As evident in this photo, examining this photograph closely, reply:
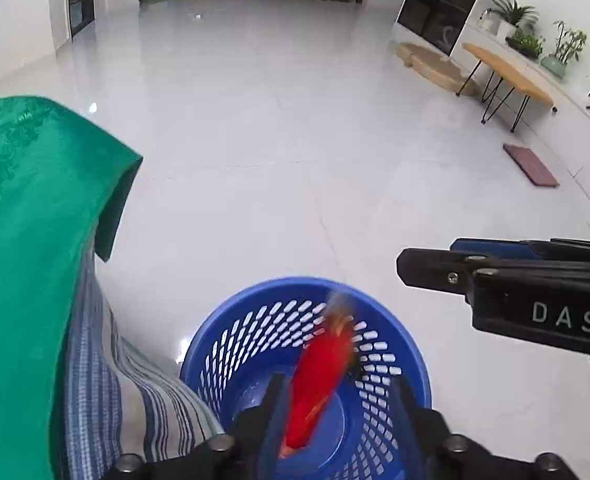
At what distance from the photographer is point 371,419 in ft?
1.089

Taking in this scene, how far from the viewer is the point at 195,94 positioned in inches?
41.32

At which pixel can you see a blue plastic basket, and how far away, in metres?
(391, 479), 0.223 metres

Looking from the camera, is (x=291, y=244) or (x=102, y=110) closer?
(x=291, y=244)

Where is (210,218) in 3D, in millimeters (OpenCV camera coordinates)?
(-184, -51, 682)

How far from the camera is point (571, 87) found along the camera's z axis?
3.446 ft

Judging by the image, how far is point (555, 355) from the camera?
548 millimetres

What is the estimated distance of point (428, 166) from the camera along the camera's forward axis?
928mm

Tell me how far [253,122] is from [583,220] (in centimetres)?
140.6

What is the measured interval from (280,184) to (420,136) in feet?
1.951

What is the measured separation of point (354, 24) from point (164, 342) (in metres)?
2.565

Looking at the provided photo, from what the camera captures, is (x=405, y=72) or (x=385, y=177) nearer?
(x=385, y=177)

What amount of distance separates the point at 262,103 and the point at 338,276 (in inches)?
28.11

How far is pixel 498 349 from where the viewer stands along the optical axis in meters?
0.545

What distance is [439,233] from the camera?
2.446ft

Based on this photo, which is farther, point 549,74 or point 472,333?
point 549,74

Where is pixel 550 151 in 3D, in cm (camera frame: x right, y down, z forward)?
(123.1, -51.7, 118.8)

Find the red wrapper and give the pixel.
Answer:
[320,385]

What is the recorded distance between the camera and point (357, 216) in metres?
0.736

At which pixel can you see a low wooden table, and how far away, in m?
[505,74], 1.085 m
